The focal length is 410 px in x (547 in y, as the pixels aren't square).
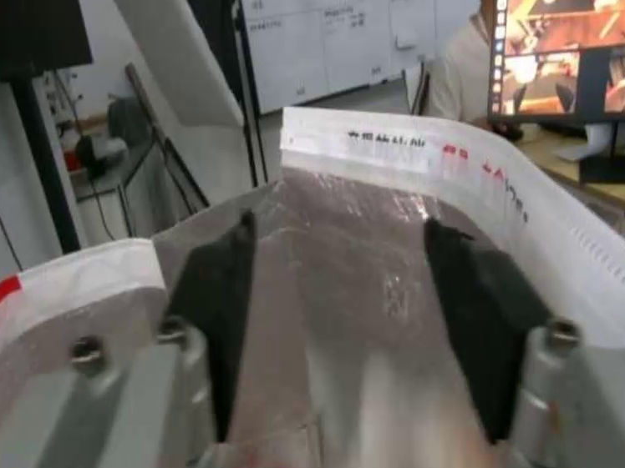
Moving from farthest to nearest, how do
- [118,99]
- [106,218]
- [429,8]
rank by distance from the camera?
[429,8]
[118,99]
[106,218]

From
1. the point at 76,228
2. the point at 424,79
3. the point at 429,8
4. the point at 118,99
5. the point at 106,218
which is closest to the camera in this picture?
the point at 76,228

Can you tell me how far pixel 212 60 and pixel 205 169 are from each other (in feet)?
4.622

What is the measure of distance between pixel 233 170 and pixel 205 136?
10.05 inches

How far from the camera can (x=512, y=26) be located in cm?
111.4

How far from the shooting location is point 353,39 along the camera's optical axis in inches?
105.23

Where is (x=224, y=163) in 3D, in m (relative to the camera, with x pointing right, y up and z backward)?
(-0.615, 0.371, -2.841)

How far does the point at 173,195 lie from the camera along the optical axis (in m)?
2.812

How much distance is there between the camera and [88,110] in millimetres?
2358

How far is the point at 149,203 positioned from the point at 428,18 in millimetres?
2012

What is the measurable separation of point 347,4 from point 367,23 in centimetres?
16.3

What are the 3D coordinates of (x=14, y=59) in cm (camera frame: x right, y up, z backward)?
(-64.8, 28.5, -87.3)

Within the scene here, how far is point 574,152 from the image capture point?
3.722 ft

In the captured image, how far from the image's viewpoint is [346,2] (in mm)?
2609

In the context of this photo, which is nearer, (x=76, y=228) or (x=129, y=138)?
(x=76, y=228)

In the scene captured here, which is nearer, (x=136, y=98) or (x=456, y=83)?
(x=456, y=83)

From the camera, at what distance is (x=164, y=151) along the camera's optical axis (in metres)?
2.618

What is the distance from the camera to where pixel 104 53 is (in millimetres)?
2493

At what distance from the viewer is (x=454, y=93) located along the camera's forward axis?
173.4 centimetres

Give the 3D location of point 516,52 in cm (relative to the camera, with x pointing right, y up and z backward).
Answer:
(55.4, 36.8, -110.9)

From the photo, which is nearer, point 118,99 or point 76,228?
point 76,228

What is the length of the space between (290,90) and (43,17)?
5.672 ft

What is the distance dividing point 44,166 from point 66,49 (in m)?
0.266
